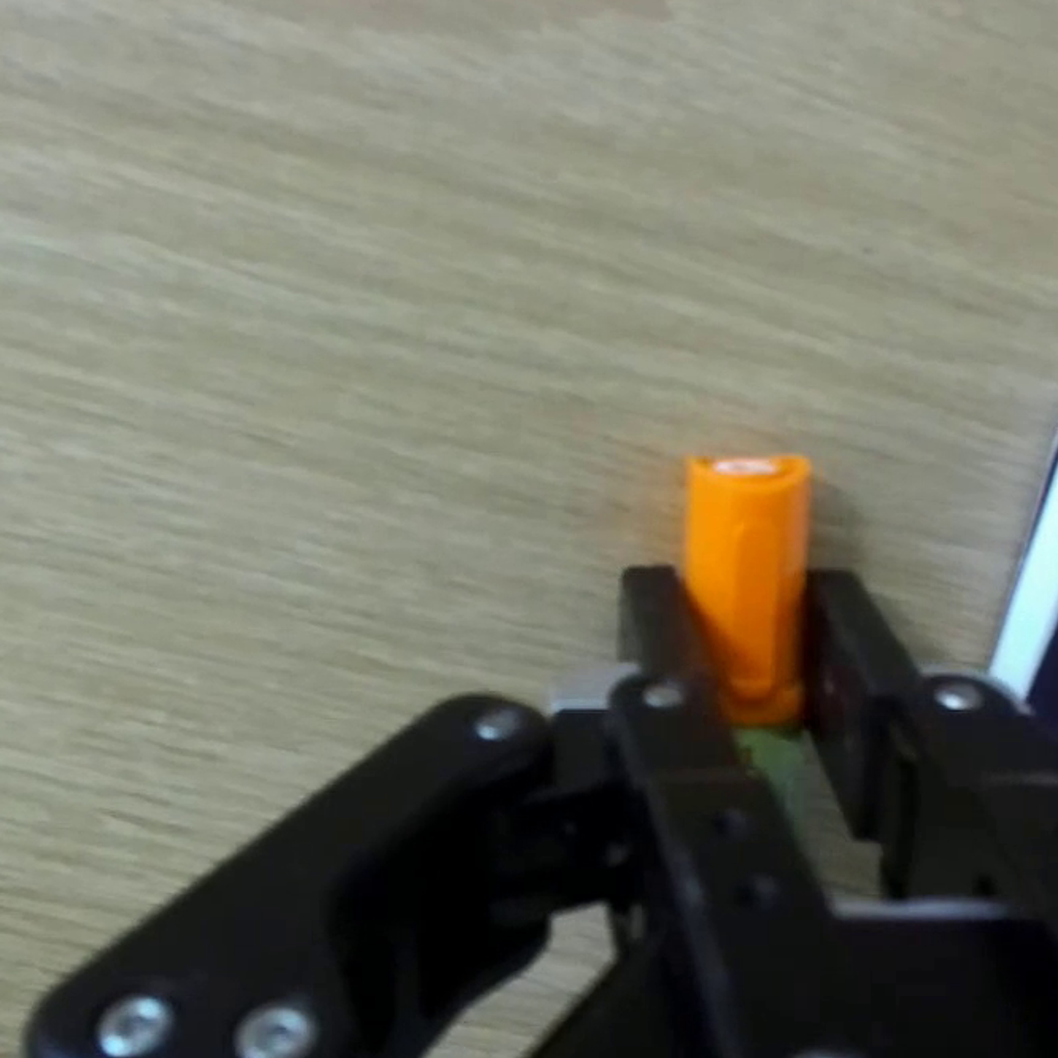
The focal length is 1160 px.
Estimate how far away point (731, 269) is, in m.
0.164
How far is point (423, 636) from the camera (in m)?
0.171
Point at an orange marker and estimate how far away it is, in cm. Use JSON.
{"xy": [749, 490], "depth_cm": 15.6}
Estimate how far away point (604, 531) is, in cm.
17.1
